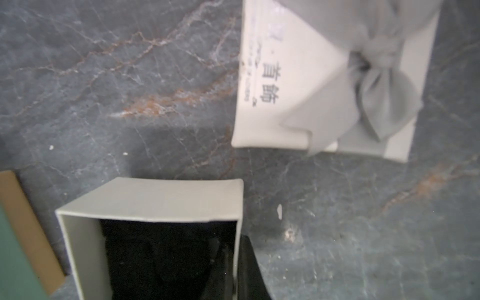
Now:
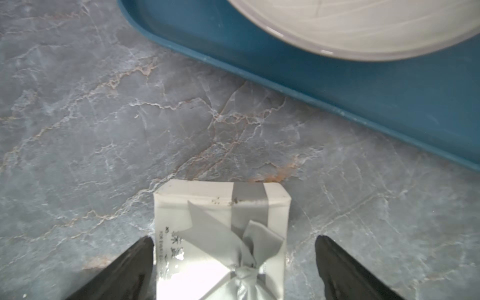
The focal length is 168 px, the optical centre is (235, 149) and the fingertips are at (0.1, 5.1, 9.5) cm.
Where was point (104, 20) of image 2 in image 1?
out of view
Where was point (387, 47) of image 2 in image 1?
out of view
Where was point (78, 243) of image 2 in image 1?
[118, 78]
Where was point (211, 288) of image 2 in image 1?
[320, 83]
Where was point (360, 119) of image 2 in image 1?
out of view
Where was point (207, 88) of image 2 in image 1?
out of view
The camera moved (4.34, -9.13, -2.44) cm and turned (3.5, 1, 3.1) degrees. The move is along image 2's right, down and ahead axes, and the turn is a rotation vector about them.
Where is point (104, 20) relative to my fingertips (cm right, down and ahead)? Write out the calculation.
Same point in image 1: out of view, so can't triangulate
Depth ≈ 10.7 cm
Right of the camera ≈ -8.3 cm
Down from the camera ≈ -7.7 cm
From the fingertips = (right, down, depth) - fingertips = (-8.3, -7.7, 10.7) - (0.1, 5.1, 9.5) = (-8.4, -12.8, 1.2) cm
Between the fingers? no
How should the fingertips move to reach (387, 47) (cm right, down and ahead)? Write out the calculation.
Same point in image 1: out of view, so can't triangulate
Depth ≈ 7.9 cm
Right of the camera ≈ 7.2 cm
Down from the camera ≈ -4.5 cm
From the fingertips = (right, down, depth) - fingertips = (7.2, -4.5, 7.9) - (0.1, 5.1, 9.5) = (7.1, -9.6, -1.6) cm
Between the fingers? no
